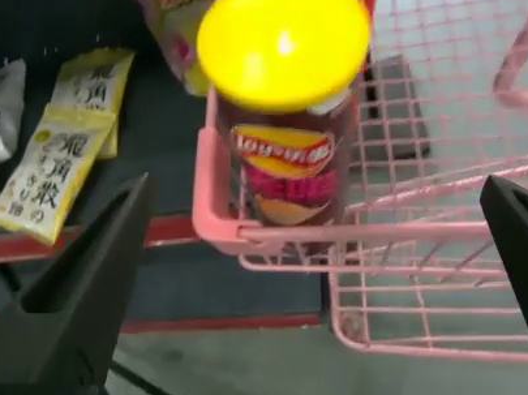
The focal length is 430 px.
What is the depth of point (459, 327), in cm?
84.2
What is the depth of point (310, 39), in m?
0.157
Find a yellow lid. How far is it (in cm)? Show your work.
Location: (282, 34)
Opposite edges: (197, 42), (368, 42)
Span in the image = 368 - 197 = 171 px
Actual span: about 6.6 cm
Depth = focal length * actual span / span in the image = 430 * 6.6 / 171 = 16.6 cm
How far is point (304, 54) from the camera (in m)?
0.156
